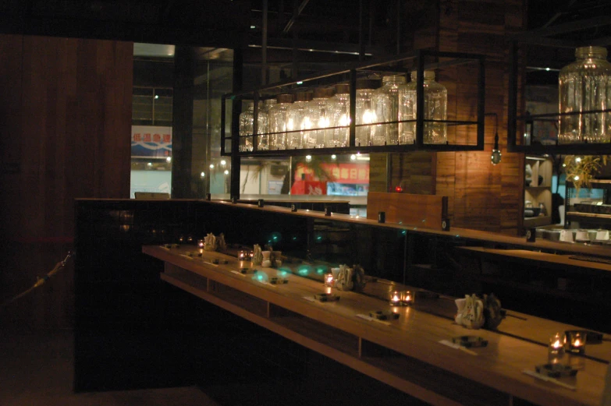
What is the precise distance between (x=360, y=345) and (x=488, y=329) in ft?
1.96

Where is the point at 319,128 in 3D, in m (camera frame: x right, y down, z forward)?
(0.08, -0.45, 4.18)

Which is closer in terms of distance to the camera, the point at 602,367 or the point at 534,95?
the point at 602,367

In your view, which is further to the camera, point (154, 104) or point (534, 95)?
point (534, 95)

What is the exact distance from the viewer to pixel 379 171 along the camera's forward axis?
32.9 ft

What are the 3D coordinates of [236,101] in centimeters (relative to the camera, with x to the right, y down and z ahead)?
(-59, -87, 598)

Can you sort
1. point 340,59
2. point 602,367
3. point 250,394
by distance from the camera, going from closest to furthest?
point 602,367
point 250,394
point 340,59

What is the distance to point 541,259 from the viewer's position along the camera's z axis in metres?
2.87

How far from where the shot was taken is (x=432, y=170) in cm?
880

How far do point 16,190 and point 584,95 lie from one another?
6665 mm

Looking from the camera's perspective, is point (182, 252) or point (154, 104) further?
point (154, 104)

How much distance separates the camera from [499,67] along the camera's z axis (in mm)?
9023

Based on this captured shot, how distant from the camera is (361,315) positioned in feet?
10.4

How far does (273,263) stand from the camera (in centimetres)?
485

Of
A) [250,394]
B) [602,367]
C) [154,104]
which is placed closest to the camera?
[602,367]

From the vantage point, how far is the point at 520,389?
6.99ft

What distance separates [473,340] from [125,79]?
6475mm

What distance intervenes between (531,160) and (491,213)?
1.62 metres

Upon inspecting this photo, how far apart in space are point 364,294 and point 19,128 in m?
5.45

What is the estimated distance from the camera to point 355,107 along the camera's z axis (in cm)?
382

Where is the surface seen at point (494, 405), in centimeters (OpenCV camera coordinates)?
(67, 71, 246)

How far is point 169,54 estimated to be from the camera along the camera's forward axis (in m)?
8.69

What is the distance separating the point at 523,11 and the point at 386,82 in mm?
6219
